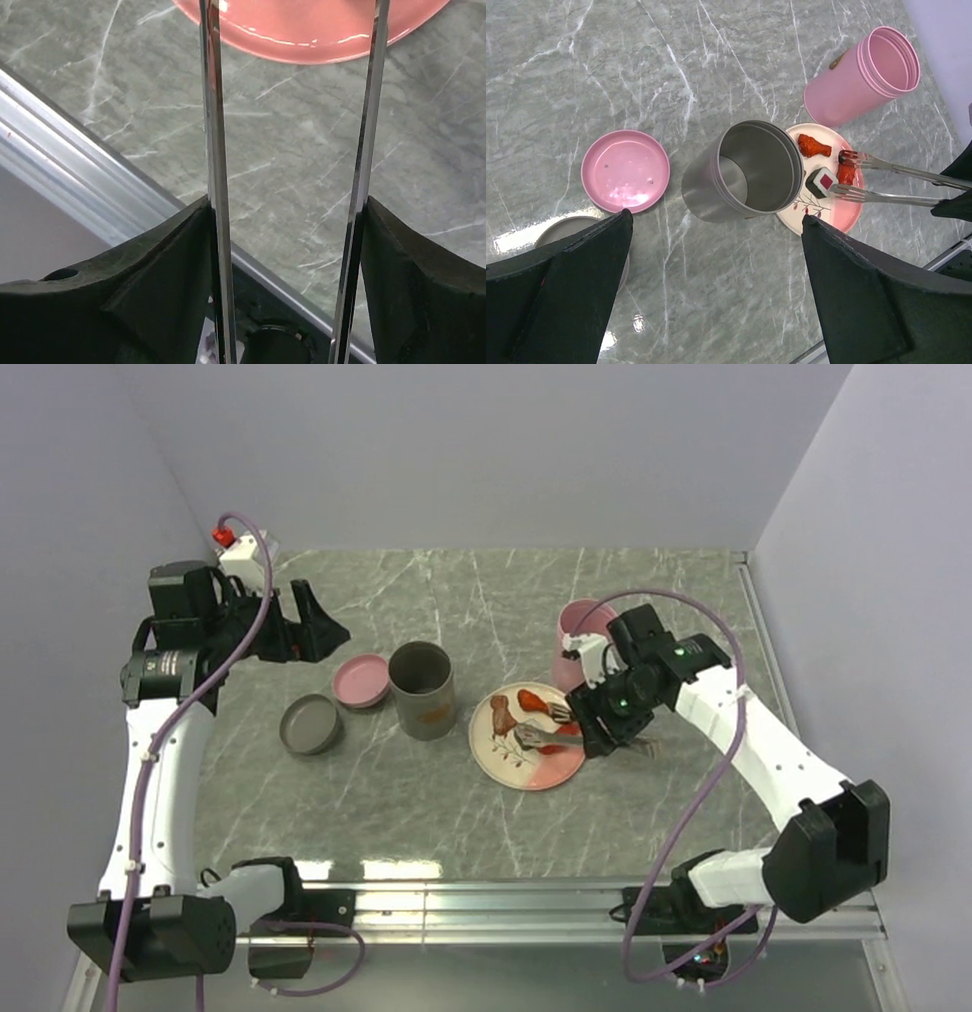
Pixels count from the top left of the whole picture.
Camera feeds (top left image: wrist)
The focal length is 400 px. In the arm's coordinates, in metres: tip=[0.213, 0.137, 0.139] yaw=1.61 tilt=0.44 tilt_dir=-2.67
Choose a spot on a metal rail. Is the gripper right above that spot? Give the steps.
Metal rail: at (73, 155)
Where the gripper would land: (334, 91)
Error right in the image ≈ -0.220 m
Error up in the image ≈ -0.067 m
Image right, in the arm's axes = (cos(yaw), sin(yaw)) = (cos(1.61), sin(1.61)) = (-0.039, 0.999)
Image up, in the arm's axes = (-sin(yaw), cos(yaw)) = (-0.999, -0.039)
Move = error right · image right + error up · image up = -0.220 · (-0.039, 0.999) + (-0.067) · (-0.999, -0.039) = (0.076, -0.217) m
Target = tip + move = (0.213, 0.137) + (0.076, -0.217) = (0.289, -0.080) m
Length of the move = √(0.076² + (-0.217)²) = 0.230 m
Lined up (within 0.02 m)? 0.230 ≥ 0.02, so no
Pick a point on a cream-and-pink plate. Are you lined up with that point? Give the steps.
Cream-and-pink plate: at (314, 24)
Where the gripper would land: (334, 91)
Error right in the image ≈ -0.012 m
Error up in the image ≈ 0.045 m
Image right, in the arm's axes = (cos(yaw), sin(yaw)) = (cos(1.61), sin(1.61)) = (-0.039, 0.999)
Image up, in the arm's axes = (-sin(yaw), cos(yaw)) = (-0.999, -0.039)
Move = error right · image right + error up · image up = -0.012 · (-0.039, 0.999) + 0.045 · (-0.999, -0.039) = (-0.044, -0.014) m
Target = tip + move = (0.213, 0.137) + (-0.044, -0.014) = (0.169, 0.123) m
Length of the move = √((-0.044)² + (-0.014)²) = 0.046 m
Lined up (within 0.02 m)? 0.046 ≥ 0.02, so no
